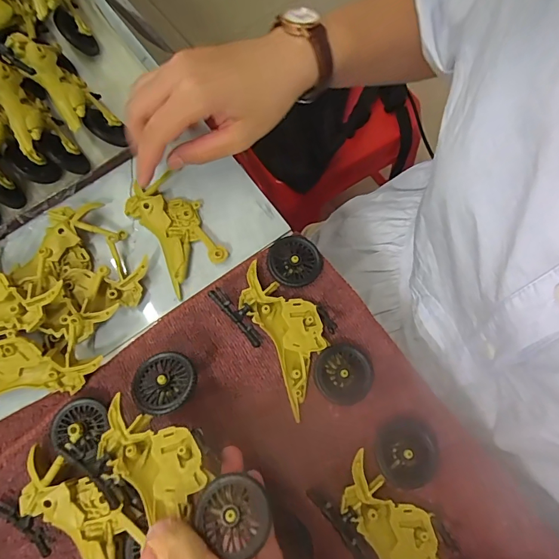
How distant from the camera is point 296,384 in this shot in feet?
0.876

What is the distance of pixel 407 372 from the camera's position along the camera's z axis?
0.276 meters

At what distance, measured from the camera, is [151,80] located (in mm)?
263

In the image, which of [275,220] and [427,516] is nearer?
[427,516]

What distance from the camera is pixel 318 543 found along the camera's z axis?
24.6 cm

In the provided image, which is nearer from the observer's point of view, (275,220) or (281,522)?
(281,522)

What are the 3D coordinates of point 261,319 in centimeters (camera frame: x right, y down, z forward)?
(-1.2, 2.7, 27.9)

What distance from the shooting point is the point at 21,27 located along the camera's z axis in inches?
13.37

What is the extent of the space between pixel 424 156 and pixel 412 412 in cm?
63.2

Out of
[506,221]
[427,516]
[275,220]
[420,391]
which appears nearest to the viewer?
[506,221]

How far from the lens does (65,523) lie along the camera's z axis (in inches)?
9.24

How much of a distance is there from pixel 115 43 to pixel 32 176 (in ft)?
0.496

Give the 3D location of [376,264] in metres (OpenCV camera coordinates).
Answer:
(0.092, -0.014, 0.394)

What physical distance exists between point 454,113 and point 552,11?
0.217 feet

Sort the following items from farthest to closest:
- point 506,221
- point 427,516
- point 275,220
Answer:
point 275,220 > point 427,516 > point 506,221

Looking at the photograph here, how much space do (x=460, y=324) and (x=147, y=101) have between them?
0.258 metres

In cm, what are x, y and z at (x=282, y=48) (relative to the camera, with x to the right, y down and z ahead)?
(0.2, -15.0, 26.9)

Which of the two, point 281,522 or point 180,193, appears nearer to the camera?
point 281,522

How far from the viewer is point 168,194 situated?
0.329 m

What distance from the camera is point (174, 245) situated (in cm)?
30.3

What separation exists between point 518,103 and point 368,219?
242mm

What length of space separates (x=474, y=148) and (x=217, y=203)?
0.188 m

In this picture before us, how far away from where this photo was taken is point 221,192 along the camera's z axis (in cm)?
32.8
